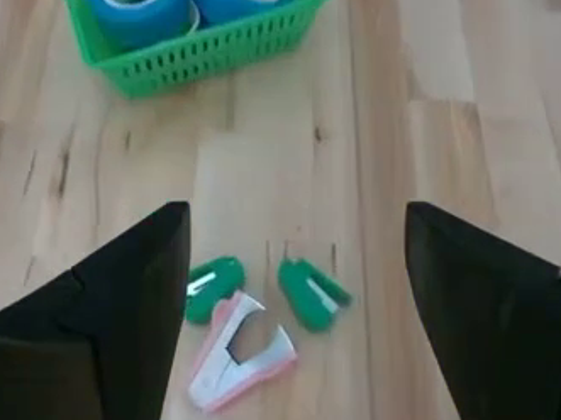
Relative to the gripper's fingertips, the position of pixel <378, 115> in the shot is higher.
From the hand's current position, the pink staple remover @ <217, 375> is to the left.
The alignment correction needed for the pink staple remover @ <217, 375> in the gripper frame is 27 millimeters to the left and 149 millimeters down.
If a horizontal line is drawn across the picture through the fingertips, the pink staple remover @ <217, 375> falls below it.
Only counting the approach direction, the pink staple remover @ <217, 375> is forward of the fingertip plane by 113 millimeters.
